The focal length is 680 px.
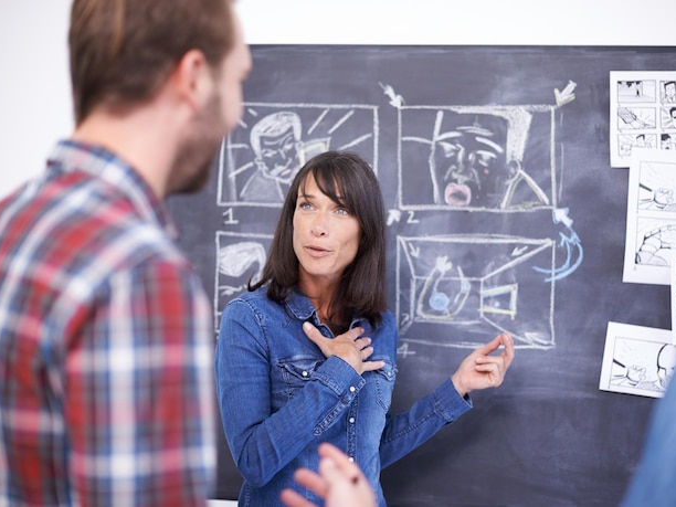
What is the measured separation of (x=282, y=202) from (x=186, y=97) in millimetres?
1342

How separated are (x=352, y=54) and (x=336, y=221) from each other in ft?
2.19

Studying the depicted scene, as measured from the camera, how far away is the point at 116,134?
743mm

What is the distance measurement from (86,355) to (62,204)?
16 cm

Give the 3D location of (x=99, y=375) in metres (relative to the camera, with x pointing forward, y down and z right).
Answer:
(0.62, 0.11, -0.22)

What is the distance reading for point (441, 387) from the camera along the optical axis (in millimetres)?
1832

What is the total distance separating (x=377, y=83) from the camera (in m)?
2.06

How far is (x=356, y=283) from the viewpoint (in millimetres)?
1748

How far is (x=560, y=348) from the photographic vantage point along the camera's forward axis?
1.99 m

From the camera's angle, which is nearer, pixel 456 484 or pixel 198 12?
pixel 198 12

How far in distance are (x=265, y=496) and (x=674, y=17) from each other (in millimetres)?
1757

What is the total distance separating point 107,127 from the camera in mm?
746

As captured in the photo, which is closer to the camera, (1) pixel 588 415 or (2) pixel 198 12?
(2) pixel 198 12

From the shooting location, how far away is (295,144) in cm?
209

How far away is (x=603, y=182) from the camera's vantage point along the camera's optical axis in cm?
199

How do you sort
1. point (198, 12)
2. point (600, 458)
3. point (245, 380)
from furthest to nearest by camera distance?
point (600, 458) → point (245, 380) → point (198, 12)

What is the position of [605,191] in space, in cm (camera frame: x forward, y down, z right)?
(199, -18, 78)

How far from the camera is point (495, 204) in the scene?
2013 mm

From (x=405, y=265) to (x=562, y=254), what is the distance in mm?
458

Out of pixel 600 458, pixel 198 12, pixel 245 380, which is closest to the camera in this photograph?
pixel 198 12

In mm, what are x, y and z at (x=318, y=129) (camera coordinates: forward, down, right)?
(2086, -379, -59)

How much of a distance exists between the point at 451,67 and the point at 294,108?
0.49m

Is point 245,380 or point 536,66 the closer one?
point 245,380
